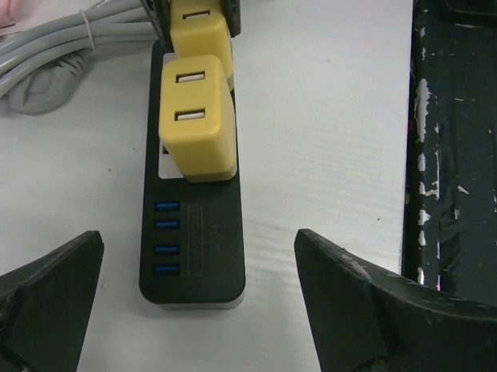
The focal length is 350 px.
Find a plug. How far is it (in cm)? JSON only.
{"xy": [196, 102], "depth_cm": 13.6}
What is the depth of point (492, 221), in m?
0.183
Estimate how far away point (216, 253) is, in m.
0.159
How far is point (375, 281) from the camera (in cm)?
9.0
